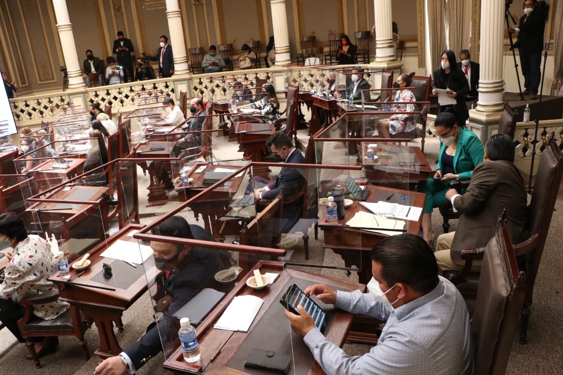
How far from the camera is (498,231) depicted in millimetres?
1947

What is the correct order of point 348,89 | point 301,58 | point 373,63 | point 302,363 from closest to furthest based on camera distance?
point 302,363, point 348,89, point 373,63, point 301,58

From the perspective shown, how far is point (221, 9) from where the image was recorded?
14695 millimetres

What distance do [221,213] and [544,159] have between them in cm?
204

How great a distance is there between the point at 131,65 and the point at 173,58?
6.27ft

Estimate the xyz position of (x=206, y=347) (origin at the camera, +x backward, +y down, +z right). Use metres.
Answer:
(-2.05, 0.69, -0.32)

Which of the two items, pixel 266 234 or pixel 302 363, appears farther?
pixel 266 234

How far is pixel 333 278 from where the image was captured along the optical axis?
8.18 ft

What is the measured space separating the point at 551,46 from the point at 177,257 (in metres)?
8.02

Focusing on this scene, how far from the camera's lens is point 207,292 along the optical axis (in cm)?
233

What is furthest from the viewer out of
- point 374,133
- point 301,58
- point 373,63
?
point 301,58

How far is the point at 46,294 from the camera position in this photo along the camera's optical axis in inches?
125

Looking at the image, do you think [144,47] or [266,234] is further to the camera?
[144,47]

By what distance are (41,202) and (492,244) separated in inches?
131

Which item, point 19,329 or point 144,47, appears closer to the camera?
point 19,329

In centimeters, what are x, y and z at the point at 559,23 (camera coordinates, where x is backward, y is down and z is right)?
(-746, -257, 436)

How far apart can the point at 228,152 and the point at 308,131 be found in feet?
12.4

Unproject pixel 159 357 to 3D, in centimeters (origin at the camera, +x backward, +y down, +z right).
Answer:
(-317, 113, -81)

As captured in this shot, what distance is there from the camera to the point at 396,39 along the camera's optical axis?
11.1m

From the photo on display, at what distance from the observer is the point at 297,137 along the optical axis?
29.7 ft

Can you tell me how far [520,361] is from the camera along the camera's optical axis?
270cm

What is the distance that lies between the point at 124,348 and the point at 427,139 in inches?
227

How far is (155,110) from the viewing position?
28.7 feet
